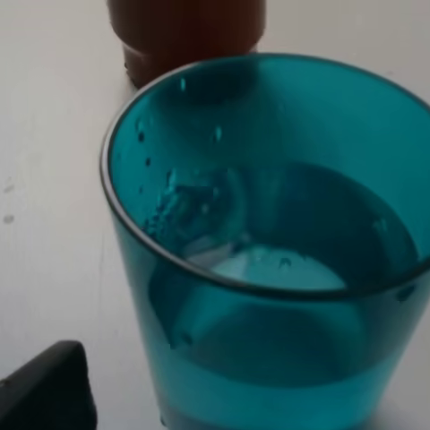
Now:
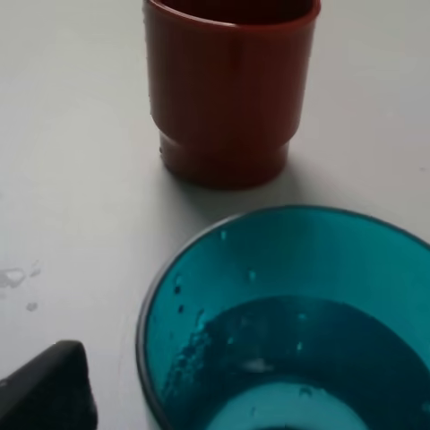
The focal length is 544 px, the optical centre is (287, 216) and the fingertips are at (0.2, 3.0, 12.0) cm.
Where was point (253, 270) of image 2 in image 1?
[219, 126]
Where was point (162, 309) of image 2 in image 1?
[126, 153]
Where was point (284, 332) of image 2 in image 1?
[258, 202]
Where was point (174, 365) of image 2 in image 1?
[147, 220]
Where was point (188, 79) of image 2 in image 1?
out of view
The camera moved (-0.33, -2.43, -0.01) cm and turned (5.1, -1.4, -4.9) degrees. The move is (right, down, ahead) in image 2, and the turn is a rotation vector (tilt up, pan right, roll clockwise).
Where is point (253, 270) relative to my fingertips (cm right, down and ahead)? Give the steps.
In image 1: (219, 126)
Lens distortion: small
Corrected for the turn = (219, 126) rotated by (-5.1, 1.4, 4.9) degrees = (239, 170)
Parallax in y = 170 - 270 = -100 px
Pixels from centre = 170 - 216 = -46 px
Depth = (focal length * move down - pixels from centre * move ahead) / parallax = (544 * (-2.43) - (-46) * (-0.01)) / (-100) = (-1321.92 - 0.46) / (-100) = -1322.38 / (-100) = 13.2 cm
Right of the camera = (x - centre x) * depth / focal length = (253 - 287) * 13.2 / 544 = -0.8 cm
Down from the camera = (y - centre y) * depth / focal length = (270 - 216) * 13.2 / 544 = 1.3 cm
From the fingertips = (right, down, depth) - fingertips = (-0.8, 1.3, 13.2) - (0.2, 3.0, 12.0) = (-1.0, -1.7, 1.2) cm
Between the fingers? no
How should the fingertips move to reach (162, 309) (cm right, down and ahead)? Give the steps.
In image 1: (126, 153)
Lens distortion: small
Corrected for the turn = (126, 153) rotated by (-5.1, 1.4, 4.9) degrees = (145, 189)
Parallax in y = 189 - 309 = -120 px
Pixels from centre = 189 - 216 = -27 px
Depth = (focal length * move down - pixels from centre * move ahead) / parallax = (544 * (-2.43) - (-27) * (-0.01)) / (-120) = (-1321.92 - 0.27) / (-120) = -1322.19 / (-120) = 11.0 cm
Right of the camera = (x - centre x) * depth / focal length = (162 - 287) * 11.0 / 544 = -2.5 cm
Down from the camera = (y - centre y) * depth / focal length = (309 - 216) * 11.0 / 544 = 1.9 cm
From the fingertips = (right, down, depth) - fingertips = (-2.5, 1.9, 11.0) - (0.2, 3.0, 12.0) = (-2.7, -1.1, -1.0) cm
Between the fingers? maybe
